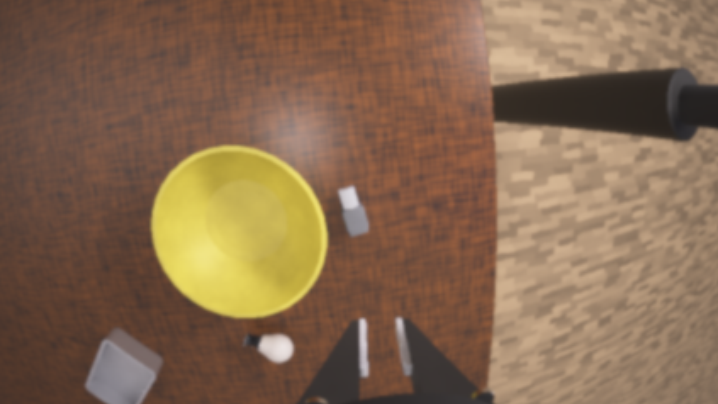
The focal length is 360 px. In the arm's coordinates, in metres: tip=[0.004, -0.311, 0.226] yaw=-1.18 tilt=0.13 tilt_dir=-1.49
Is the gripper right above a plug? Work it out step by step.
Plug: pixel (353, 213)
Spot straight below the gripper: (347, 221)
Gap right in the picture ≈ 0.005 m
Gap up in the picture ≈ 0.008 m
Picture right, in the arm's axes = (cos(yaw), sin(yaw)) = (cos(-1.18), sin(-1.18)) = (0.381, -0.925)
Picture up, in the arm's axes = (-sin(yaw), cos(yaw)) = (0.925, 0.381)
Move = gap right * picture right + gap up * picture up = 0.005 * (0.381, -0.925) + 0.008 * (0.925, 0.381) = (0.009, -0.002) m
Target = tip + move = (0.004, -0.311) + (0.009, -0.002) = (0.013, -0.313) m
Length of the move = sqrt(0.009^2 + (-0.002)^2) = 0.009 m
Lined up (within 0.02 m)? 0.009 < 0.02, so yes
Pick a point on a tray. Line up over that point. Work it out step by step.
Tray: pixel (123, 372)
Spot straight below the gripper: (347, 221)
Gap right in the picture ≈ -0.239 m
Gap up in the picture ≈ -0.168 m
Picture right, in the arm's axes = (cos(yaw), sin(yaw)) = (cos(-1.18), sin(-1.18)) = (0.381, -0.925)
Picture up, in the arm's axes = (-sin(yaw), cos(yaw)) = (0.925, 0.381)
Move = gap right * picture right + gap up * picture up = -0.239 * (0.381, -0.925) + (-0.168) * (0.925, 0.381) = (-0.246, 0.157) m
Target = tip + move = (0.004, -0.311) + (-0.246, 0.157) = (-0.242, -0.154) m
Length of the move = sqrt((-0.246)^2 + 0.157^2) = 0.292 m
Lined up already (within 0.02 m)? 0.292 >= 0.02, so no
